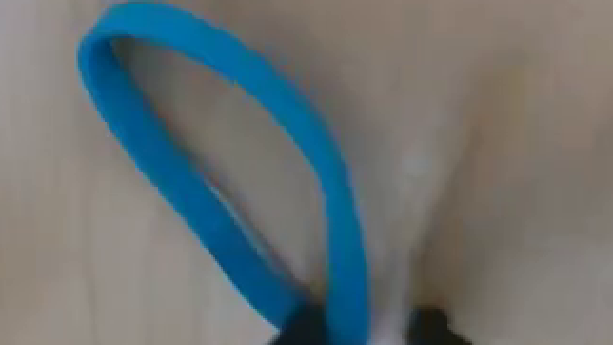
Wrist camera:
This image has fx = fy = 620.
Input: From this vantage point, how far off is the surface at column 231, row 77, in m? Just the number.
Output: 0.074
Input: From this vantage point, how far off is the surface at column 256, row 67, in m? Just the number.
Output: 0.073
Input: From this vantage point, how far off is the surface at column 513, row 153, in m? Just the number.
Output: 0.076
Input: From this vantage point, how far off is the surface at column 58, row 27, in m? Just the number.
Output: 0.079
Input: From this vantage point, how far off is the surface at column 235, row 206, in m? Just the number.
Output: 0.089
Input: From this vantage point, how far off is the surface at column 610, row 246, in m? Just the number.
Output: 0.083
